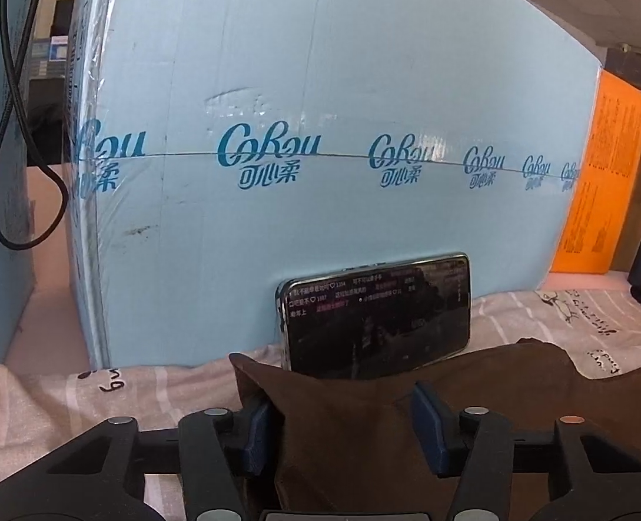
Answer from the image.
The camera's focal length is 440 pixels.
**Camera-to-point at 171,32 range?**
15.0 cm.

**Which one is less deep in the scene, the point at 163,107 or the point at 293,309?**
The point at 163,107.

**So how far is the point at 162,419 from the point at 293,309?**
8.8 cm.

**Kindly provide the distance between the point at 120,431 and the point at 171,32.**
14.4 cm.

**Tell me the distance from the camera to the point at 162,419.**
18.2 cm.

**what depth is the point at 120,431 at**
8.6 cm.

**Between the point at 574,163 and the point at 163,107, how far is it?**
40.1 cm.

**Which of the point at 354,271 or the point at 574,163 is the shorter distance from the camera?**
The point at 354,271.

